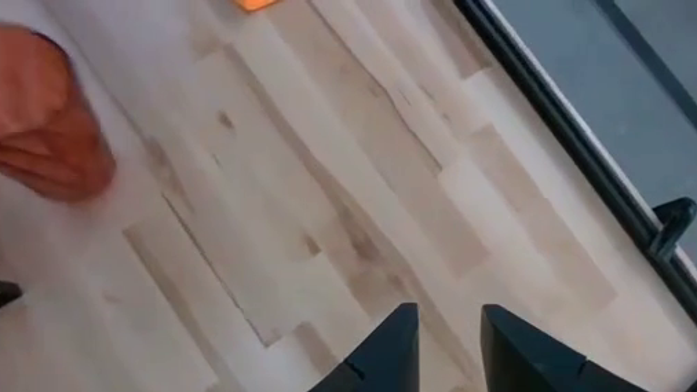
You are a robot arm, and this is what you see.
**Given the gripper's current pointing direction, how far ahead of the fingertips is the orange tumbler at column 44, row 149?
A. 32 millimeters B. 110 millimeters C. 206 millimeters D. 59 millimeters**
C

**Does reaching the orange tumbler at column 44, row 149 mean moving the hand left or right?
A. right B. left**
B

